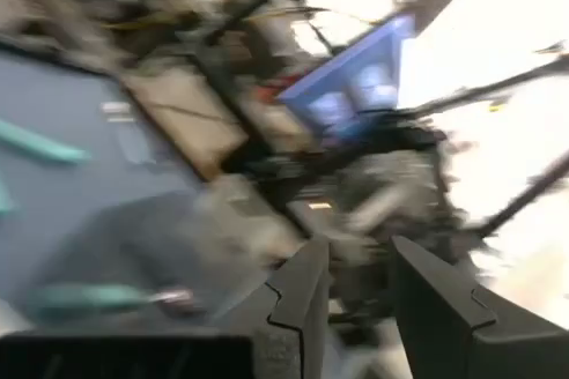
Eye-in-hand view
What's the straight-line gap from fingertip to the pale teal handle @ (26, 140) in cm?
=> About 42.8 cm.
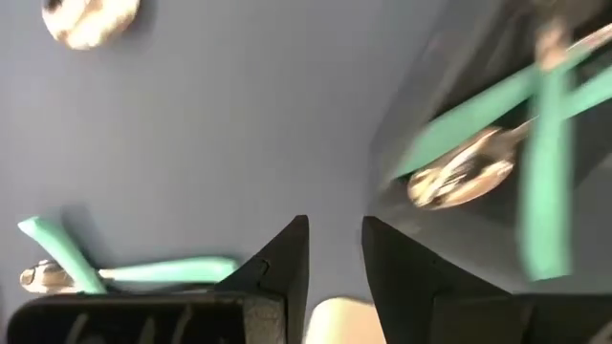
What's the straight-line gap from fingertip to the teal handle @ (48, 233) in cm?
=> About 25.7 cm.
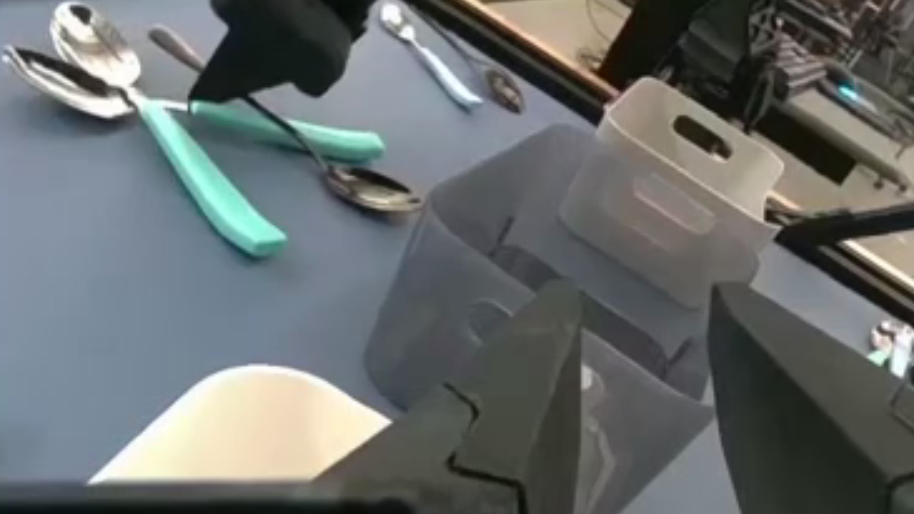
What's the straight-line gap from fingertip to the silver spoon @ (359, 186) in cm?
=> About 36.1 cm.
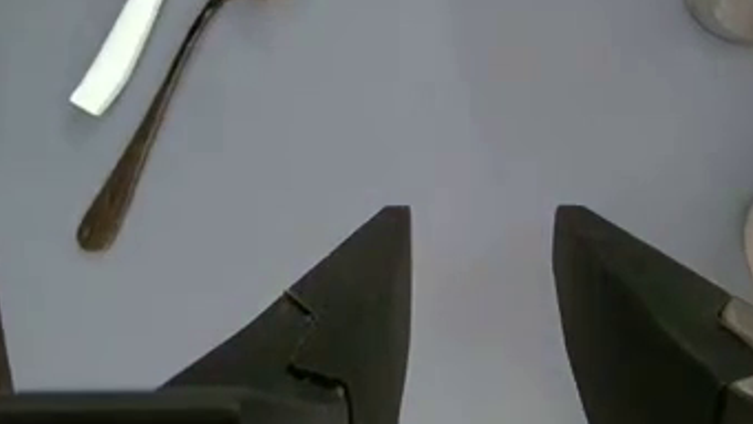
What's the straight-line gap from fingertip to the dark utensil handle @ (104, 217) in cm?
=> About 23.6 cm.
